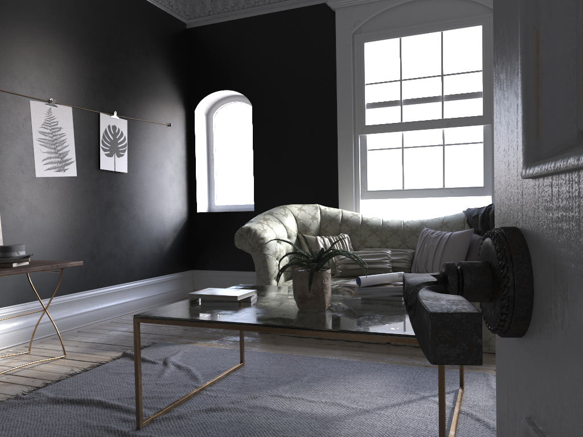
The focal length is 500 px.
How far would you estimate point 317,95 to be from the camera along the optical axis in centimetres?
589

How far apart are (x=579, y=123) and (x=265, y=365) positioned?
3.34 metres

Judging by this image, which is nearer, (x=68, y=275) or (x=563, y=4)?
(x=563, y=4)

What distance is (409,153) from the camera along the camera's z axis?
18.0 feet

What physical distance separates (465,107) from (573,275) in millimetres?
5358

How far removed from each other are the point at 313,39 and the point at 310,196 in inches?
71.7

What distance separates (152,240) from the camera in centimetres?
587

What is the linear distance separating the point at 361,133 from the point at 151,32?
272 cm

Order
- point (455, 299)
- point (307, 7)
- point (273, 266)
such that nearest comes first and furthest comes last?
1. point (455, 299)
2. point (273, 266)
3. point (307, 7)

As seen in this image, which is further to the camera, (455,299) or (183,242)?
(183,242)

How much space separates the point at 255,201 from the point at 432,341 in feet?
19.9

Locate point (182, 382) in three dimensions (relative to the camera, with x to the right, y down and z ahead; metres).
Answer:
(-0.68, 0.96, 3.13)

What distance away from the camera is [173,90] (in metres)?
6.27

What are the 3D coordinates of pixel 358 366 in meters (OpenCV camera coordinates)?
(0.45, 0.93, 3.38)

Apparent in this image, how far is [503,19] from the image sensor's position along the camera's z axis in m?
0.38

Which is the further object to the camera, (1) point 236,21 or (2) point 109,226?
(1) point 236,21

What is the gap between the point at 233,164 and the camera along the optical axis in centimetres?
673

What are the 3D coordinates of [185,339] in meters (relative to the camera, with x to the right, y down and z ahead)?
(-0.89, 0.93, 4.25)

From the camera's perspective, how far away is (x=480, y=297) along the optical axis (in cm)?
35

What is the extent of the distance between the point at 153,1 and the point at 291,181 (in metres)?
2.63

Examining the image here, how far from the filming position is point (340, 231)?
5.09 metres

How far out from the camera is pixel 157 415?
2.58m

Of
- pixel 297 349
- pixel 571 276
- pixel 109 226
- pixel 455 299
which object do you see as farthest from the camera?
pixel 109 226
